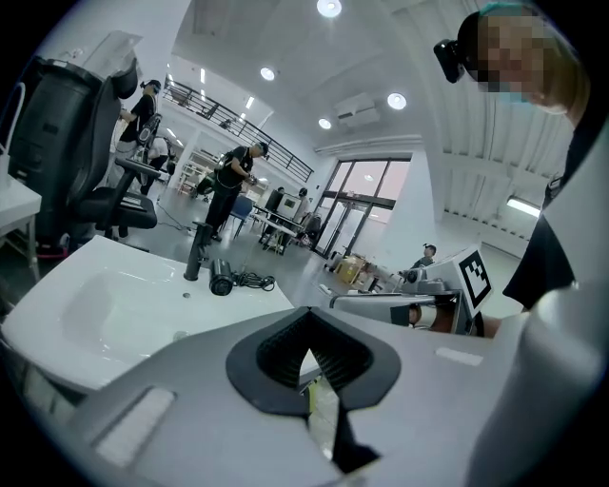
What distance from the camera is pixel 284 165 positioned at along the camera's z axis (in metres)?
5.445

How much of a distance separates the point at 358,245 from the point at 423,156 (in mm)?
3362

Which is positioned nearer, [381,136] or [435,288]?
[435,288]

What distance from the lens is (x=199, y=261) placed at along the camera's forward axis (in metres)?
0.300

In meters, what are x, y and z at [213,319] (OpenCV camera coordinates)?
(-0.234, 0.202, 0.297)

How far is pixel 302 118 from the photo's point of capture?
4453 mm

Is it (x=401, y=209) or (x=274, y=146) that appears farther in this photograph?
(x=274, y=146)

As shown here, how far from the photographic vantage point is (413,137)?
3055 mm

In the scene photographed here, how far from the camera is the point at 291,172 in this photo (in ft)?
18.484

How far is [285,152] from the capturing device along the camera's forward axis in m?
5.232

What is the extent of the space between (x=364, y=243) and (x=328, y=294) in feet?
8.251

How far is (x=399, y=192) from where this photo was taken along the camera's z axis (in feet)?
12.280

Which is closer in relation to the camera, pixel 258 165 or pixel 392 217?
pixel 392 217

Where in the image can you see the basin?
(105, 304)

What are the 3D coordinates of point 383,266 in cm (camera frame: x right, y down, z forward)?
(189.8, 68.5, 327.7)

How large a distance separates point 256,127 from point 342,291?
5.778 meters

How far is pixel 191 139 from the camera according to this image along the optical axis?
10.767 ft

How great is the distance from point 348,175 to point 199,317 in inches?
234.00
